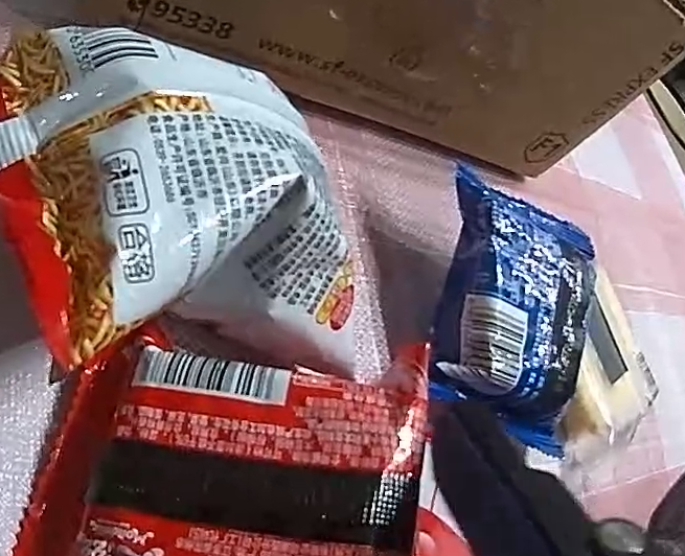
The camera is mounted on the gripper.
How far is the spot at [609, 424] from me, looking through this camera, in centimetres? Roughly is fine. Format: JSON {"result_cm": 21}
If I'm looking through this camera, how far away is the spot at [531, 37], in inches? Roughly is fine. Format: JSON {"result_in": 7}
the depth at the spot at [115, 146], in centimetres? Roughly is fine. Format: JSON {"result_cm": 10}
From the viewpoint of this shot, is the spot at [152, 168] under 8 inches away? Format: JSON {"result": true}
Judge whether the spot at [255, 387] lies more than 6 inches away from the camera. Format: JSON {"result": false}
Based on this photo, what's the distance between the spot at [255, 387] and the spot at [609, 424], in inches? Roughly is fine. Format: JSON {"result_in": 6}
